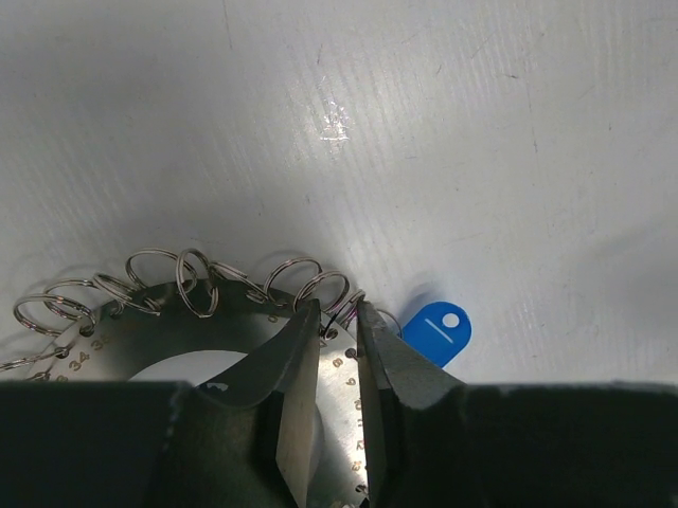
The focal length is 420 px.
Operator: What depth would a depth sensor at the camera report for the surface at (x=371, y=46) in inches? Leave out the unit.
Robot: 5.1
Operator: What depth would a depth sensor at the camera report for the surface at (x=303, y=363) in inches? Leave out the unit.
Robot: 3.5
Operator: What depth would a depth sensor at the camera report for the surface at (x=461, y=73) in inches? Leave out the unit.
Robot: 5.5
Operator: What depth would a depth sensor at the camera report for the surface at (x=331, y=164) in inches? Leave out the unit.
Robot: 5.5
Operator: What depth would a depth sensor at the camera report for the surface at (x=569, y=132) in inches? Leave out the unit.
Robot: 6.1
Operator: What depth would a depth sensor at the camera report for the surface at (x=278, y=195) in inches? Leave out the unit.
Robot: 5.4
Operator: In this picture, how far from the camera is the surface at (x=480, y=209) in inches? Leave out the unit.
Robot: 6.2
